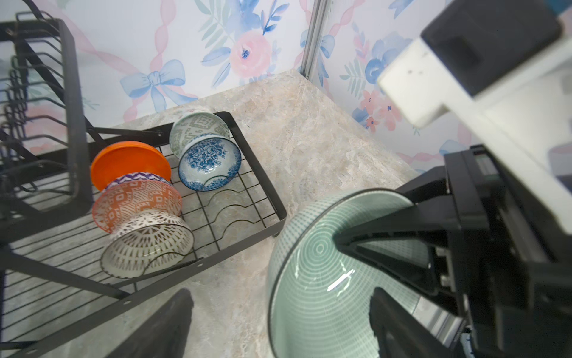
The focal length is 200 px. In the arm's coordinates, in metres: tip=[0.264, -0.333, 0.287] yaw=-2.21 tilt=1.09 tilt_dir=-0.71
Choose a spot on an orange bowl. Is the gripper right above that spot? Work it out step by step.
Orange bowl: pixel (129, 160)
Where the gripper would land: (275, 303)
Offset right in the image ≈ -0.238 m
Offset up in the image ≈ 0.224 m
Image right, in the arm's axes = (cos(yaw), sin(yaw)) = (cos(-2.21), sin(-2.21)) = (-0.597, -0.803)
Image up, in the arm's axes = (-sin(yaw), cos(yaw)) = (0.803, -0.597)
Move = offset right × image right + offset up × image up = -0.238 × (-0.597, -0.803) + 0.224 × (0.803, -0.597) = (0.322, 0.057) m
Target = tip + move = (0.264, -0.333) + (0.322, 0.057) = (0.586, -0.276) m
Length of the move = √(0.322² + 0.057²) = 0.327 m
Lined up (within 0.02 m)? 0.327 ≥ 0.02, so no
